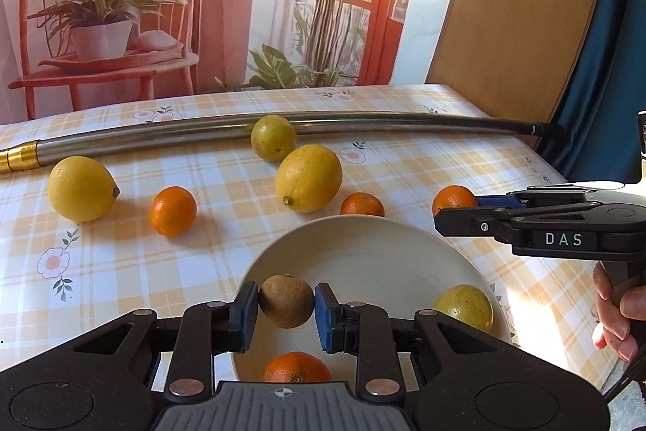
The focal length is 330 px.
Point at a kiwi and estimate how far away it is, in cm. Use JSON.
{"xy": [286, 300], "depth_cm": 13.8}
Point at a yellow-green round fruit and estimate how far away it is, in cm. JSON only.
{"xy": [84, 191], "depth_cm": 22.8}
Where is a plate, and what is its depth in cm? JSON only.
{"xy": [387, 263], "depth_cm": 25.6}
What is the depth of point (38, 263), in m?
0.216
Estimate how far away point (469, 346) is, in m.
0.076
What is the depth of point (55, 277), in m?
0.211
